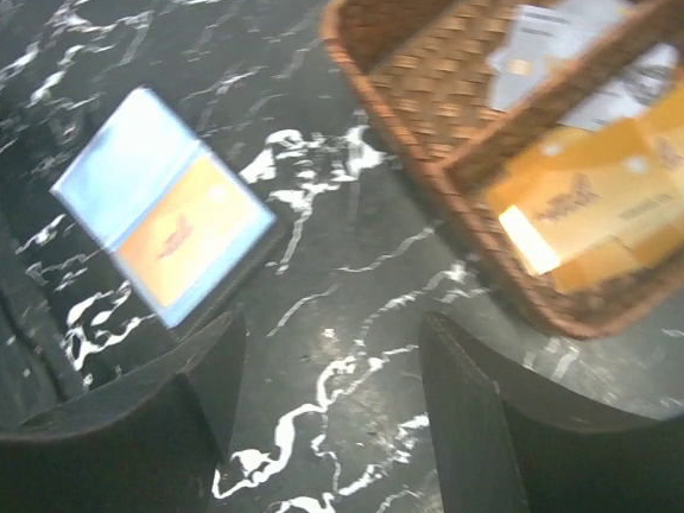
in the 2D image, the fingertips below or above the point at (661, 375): Above.
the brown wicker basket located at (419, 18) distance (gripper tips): 22.2cm.
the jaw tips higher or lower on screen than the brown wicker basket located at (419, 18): Lower.
